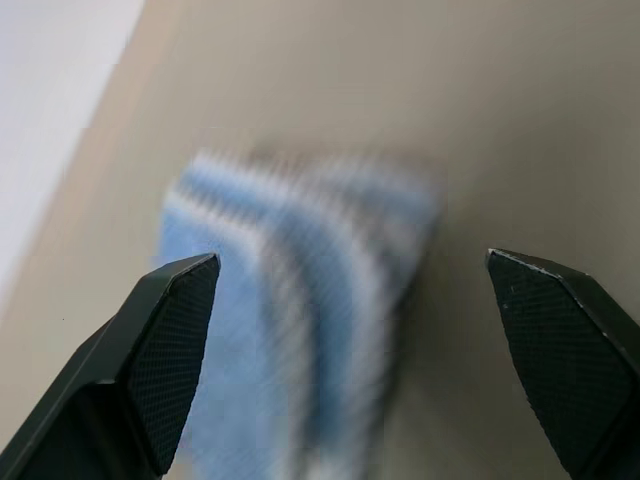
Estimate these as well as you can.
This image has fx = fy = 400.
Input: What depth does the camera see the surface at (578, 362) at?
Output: Approx. 0.067 m.
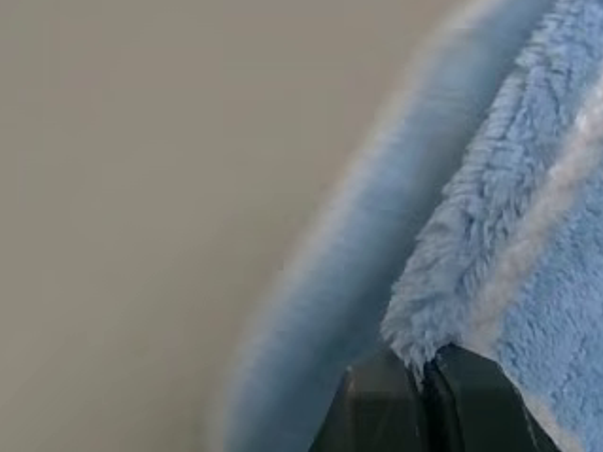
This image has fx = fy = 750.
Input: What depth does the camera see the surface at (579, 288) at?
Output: Approx. 0.108 m.
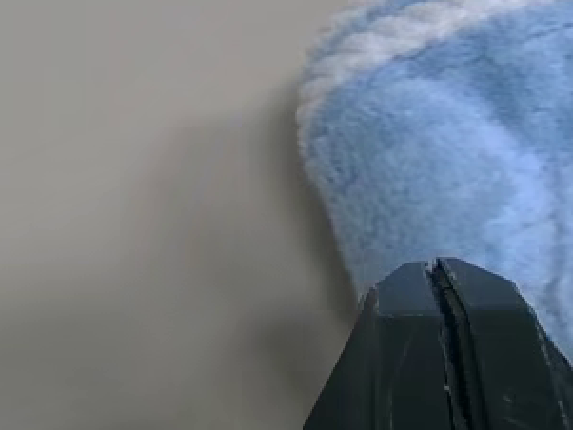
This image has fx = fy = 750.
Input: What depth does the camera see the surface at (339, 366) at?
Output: Approx. 0.073 m.
